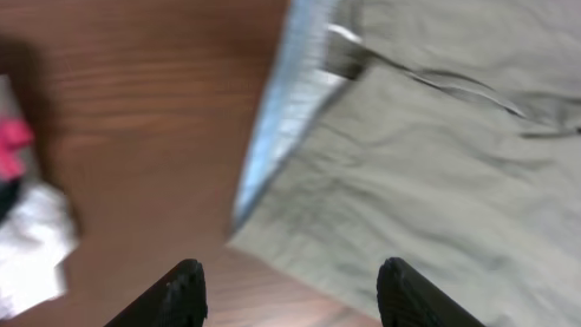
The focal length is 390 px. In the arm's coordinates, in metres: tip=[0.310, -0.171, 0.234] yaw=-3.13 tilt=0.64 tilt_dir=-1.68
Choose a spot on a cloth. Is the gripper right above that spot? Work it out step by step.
Cloth: pixel (477, 168)
Going straight down, the gripper lands at: (265, 230)
Error right in the picture ~ 0.200 m
Error up in the picture ~ 0.060 m
Picture right, in the arm's axes = (cos(yaw), sin(yaw)) = (cos(-3.13), sin(-3.13)) = (-1.000, -0.012)
Picture up, in the arm's axes = (-sin(yaw), cos(yaw)) = (0.012, -1.000)
Move = error right * picture right + error up * picture up = 0.200 * (-1.000, -0.012) + 0.060 * (0.012, -1.000) = (-0.199, -0.062) m
Goal = tip + move = (0.310, -0.171) + (-0.199, -0.062) = (0.111, -0.233) m
Length of the move = sqrt((-0.199)**2 + (-0.062)**2) = 0.208 m
Lined up (within 0.02 m)? 0.208 >= 0.02, so no
